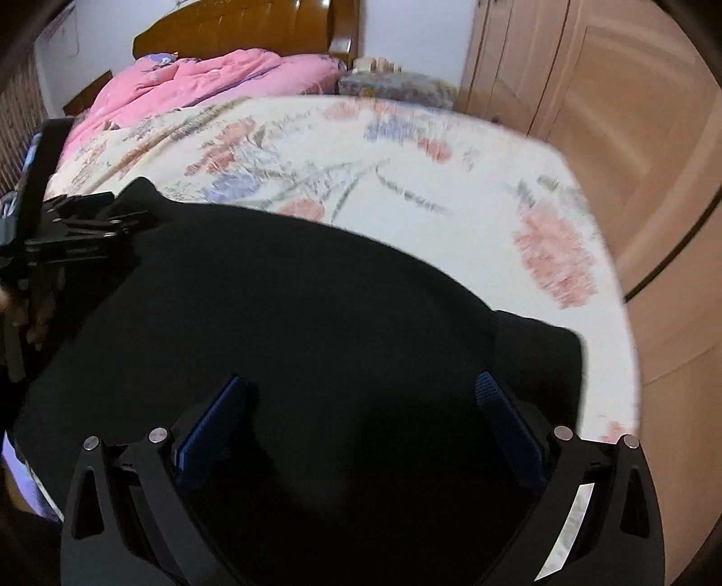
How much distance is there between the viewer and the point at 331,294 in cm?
13.5

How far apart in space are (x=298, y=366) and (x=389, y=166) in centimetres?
19.7

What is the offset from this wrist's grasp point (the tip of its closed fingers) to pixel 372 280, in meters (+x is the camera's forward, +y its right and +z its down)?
(0.010, 0.003, -0.046)

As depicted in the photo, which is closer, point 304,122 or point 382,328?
point 382,328

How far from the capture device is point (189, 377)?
11.3 centimetres

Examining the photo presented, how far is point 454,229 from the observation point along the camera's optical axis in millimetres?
195

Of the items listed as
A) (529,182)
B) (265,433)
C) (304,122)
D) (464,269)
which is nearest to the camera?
(265,433)

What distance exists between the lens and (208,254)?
14.6cm

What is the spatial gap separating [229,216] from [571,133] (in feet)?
1.429

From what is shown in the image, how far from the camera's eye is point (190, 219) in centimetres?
16.2

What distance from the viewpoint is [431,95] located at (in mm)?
991

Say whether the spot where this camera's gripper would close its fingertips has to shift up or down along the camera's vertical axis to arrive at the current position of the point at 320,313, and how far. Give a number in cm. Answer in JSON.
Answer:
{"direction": "up", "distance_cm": 3.0}

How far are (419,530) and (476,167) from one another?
29.0 centimetres

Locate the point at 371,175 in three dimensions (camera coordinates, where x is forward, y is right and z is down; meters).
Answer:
(0.226, 0.007, -0.108)

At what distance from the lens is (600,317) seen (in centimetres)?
16.0

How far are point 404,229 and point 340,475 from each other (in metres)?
0.160

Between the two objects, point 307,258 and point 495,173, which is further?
point 495,173

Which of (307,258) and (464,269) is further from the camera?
(464,269)

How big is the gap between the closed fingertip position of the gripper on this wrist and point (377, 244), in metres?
0.071

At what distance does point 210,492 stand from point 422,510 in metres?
0.088

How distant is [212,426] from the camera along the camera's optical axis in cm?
7.7

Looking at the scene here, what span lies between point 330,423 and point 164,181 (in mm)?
298

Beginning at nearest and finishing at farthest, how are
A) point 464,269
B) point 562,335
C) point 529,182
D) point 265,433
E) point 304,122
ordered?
1. point 265,433
2. point 562,335
3. point 464,269
4. point 529,182
5. point 304,122

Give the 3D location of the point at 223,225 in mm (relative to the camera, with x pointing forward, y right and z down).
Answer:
(157, -89, -47)

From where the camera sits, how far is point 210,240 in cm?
15.1

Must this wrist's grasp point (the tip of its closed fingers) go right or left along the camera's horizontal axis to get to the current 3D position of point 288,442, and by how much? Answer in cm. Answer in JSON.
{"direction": "left", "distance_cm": 3.2}

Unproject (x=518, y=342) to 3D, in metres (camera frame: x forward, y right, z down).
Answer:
(0.123, 0.077, 0.021)
